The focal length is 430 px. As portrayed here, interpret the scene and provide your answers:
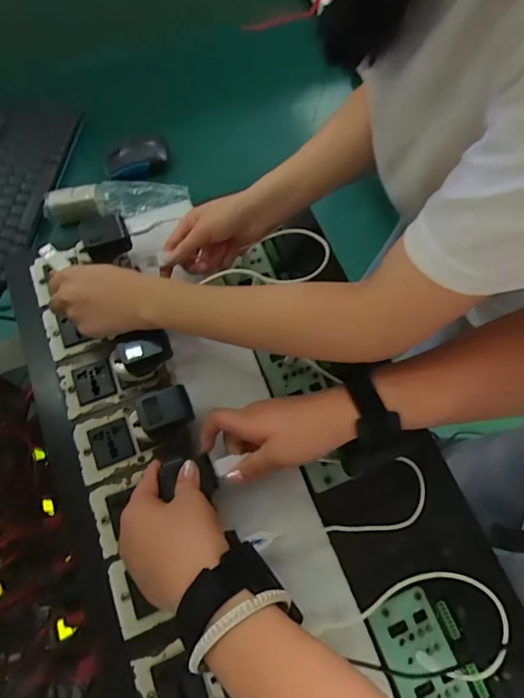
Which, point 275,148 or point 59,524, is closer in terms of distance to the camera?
point 59,524

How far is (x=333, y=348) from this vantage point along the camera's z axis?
328 millimetres

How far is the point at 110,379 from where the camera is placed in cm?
45.7

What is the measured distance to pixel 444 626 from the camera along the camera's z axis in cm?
40.6

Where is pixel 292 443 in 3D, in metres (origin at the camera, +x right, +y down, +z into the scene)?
(0.025, 0.076, 0.345)

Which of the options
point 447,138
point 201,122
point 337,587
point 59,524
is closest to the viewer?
point 447,138

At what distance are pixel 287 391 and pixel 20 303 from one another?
0.333m

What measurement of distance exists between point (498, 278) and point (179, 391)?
0.920ft

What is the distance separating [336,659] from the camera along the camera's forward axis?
0.248 meters

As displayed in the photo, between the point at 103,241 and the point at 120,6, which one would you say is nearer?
the point at 103,241

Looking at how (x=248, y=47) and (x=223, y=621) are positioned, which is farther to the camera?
(x=248, y=47)

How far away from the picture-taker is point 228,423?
37.4 cm

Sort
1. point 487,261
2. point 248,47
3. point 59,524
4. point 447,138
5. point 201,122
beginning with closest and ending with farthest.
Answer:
point 487,261 → point 447,138 → point 59,524 → point 248,47 → point 201,122

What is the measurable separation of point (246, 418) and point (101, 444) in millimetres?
168

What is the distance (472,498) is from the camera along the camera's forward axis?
0.627m

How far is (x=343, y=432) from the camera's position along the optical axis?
0.343 m

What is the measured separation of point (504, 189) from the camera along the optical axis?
20.6 cm

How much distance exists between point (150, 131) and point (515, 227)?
1009mm

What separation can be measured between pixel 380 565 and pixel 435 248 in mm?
321

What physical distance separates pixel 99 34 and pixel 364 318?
3.556ft

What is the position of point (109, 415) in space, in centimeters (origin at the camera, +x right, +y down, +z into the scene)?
(-16.0, 7.0, 44.6)

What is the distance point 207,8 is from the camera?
2.823 feet

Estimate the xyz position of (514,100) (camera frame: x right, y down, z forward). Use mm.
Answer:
(115, -114, 194)
